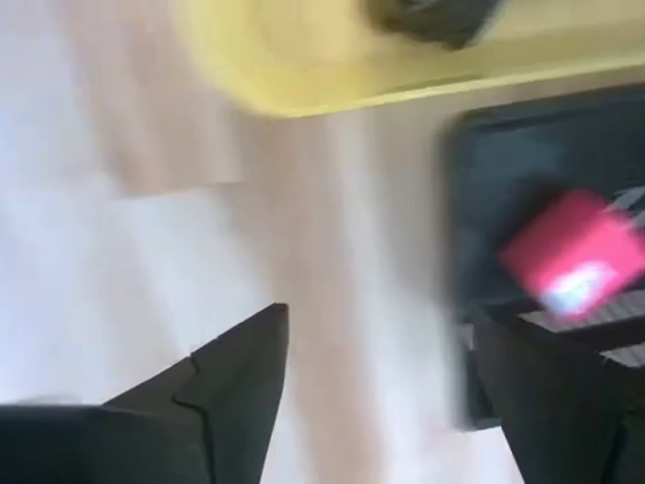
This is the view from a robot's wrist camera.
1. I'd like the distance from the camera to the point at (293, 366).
7.8 in
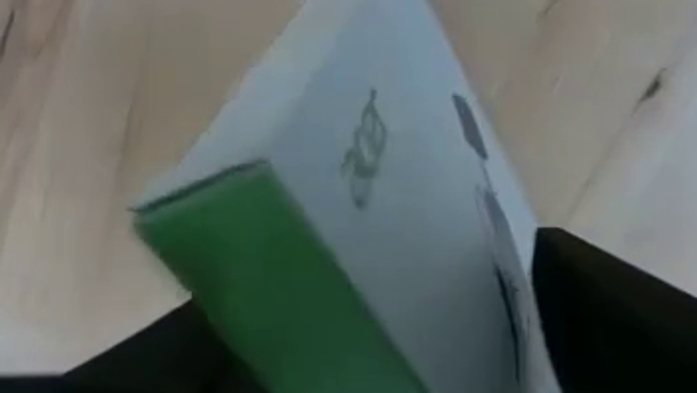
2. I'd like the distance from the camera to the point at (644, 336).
2.8 in
